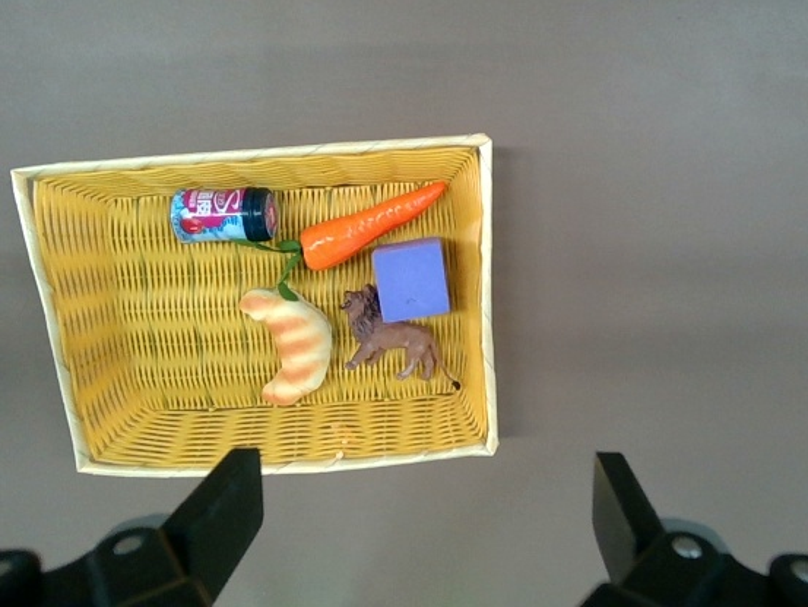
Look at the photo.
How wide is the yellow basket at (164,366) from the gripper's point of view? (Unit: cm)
About 38.5 cm.
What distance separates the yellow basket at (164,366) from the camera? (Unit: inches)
About 21.9 in.
